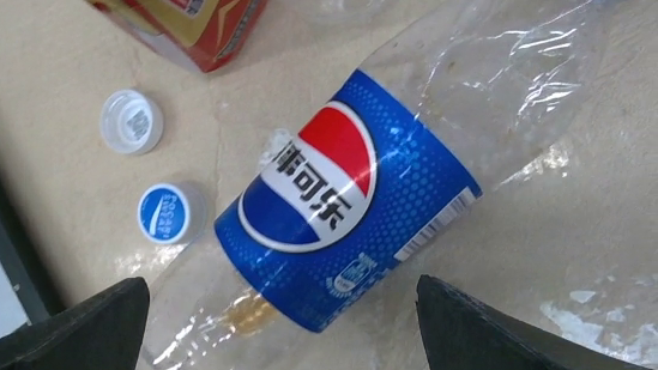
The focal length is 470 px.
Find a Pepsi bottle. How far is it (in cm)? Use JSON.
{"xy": [459, 102], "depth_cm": 14.5}
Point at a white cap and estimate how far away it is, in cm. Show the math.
Position in the image: (132, 117)
Opposite edges: (132, 90), (132, 153)
Span in the image = 153 - 90 = 63 px
Physical span ≈ 3.0 cm
Distance = focal length × physical span / span in the image = 470 × 3.0 / 63 = 22.4 cm
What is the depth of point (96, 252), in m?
0.25
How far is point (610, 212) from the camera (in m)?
0.17
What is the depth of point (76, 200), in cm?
25.3
